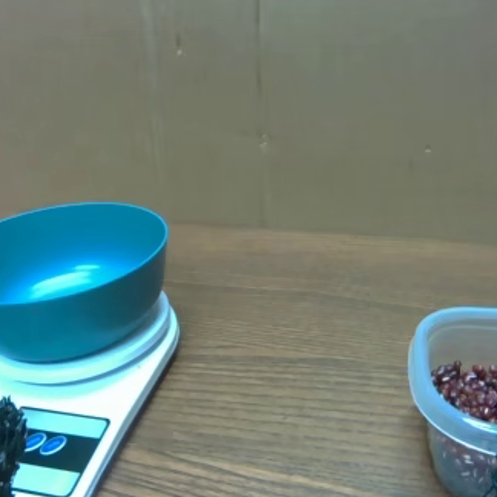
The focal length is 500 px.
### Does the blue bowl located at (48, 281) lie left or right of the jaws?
Hmm, left.

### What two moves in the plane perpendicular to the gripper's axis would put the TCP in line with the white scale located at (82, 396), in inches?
It's 5.0 in left and 6.4 in down.

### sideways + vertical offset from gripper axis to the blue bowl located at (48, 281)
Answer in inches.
The gripper should go 7.7 in left and 5.5 in down.

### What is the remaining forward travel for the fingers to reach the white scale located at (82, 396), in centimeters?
Looks like 19.3 cm.

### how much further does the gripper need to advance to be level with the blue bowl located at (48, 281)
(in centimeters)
31.4 cm.

